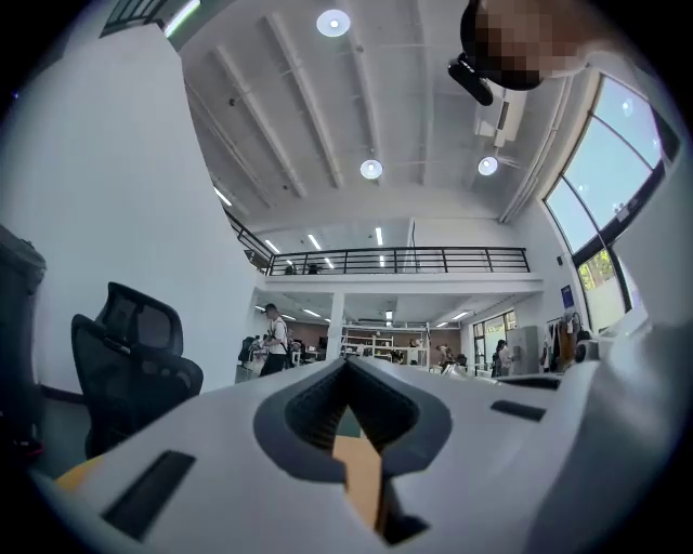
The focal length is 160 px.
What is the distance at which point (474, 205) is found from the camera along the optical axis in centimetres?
429.0

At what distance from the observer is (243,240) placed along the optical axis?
3958mm

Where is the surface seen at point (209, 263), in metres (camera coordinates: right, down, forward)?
(-1.671, -0.169, 1.635)

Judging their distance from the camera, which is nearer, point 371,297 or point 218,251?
point 218,251

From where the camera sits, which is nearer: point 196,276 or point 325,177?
point 196,276

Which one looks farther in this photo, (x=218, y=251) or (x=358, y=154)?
(x=358, y=154)

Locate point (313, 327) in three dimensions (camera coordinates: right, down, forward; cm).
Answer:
(-139.6, 209.6, 656.5)

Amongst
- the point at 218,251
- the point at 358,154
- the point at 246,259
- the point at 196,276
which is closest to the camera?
the point at 196,276

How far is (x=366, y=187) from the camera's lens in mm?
5037

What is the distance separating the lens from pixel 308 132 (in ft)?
11.255

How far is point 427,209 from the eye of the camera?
4.596 metres

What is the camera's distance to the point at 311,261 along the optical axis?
199.54 inches

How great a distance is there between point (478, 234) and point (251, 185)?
7.403 metres

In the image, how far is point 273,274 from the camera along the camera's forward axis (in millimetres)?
5050

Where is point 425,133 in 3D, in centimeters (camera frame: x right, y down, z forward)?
(205.3, -379.3, 320.4)

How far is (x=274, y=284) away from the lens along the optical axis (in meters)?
4.617

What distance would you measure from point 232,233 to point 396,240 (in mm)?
5306

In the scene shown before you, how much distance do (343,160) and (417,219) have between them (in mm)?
2956

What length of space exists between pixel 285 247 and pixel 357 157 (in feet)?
14.605

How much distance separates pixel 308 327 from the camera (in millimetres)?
6615

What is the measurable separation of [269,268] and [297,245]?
1.971 metres

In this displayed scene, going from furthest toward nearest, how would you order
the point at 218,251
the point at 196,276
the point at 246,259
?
the point at 246,259
the point at 218,251
the point at 196,276

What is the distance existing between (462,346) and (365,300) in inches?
174.11
